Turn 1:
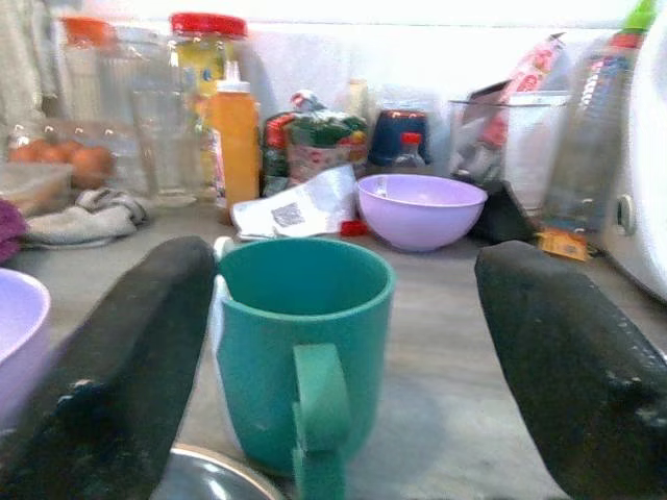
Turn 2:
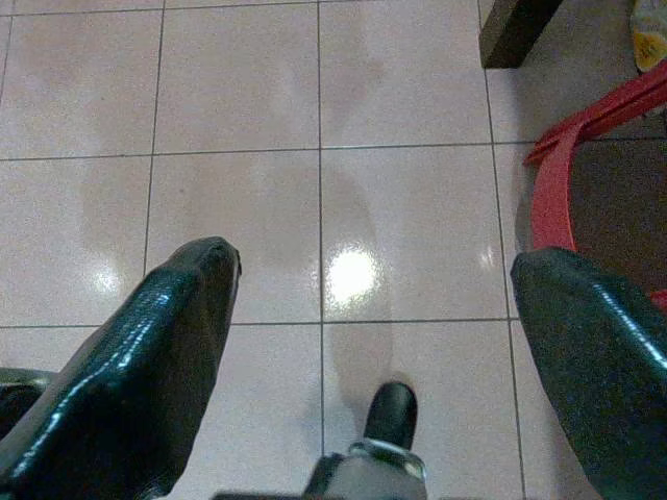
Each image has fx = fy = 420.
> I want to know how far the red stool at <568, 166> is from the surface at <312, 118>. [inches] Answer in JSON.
{"result_in": 16.2}
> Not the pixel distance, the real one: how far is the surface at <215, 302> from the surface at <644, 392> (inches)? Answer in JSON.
{"result_in": 2.9}
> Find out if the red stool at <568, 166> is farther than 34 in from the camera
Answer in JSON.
{"result": false}
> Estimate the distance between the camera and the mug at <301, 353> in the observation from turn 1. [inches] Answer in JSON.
{"result_in": 6.1}
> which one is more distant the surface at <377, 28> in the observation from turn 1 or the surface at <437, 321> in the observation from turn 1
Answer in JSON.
{"result": "surface at <377, 28> in the observation from turn 1"}
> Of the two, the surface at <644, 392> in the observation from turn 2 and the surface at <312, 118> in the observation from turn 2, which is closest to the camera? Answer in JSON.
{"result": "surface at <644, 392> in the observation from turn 2"}
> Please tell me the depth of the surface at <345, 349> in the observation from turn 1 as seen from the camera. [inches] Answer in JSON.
{"result_in": 6.5}
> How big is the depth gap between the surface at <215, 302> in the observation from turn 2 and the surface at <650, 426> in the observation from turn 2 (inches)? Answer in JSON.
{"result_in": 0.9}
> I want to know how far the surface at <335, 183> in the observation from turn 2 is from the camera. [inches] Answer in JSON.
{"result_in": 28.1}
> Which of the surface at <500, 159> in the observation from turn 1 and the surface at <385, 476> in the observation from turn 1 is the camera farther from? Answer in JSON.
{"result": "surface at <500, 159> in the observation from turn 1"}
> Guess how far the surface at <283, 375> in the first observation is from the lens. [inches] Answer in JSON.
{"result_in": 6.4}
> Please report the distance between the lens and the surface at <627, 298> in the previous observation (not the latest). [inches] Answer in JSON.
{"result_in": 14.2}
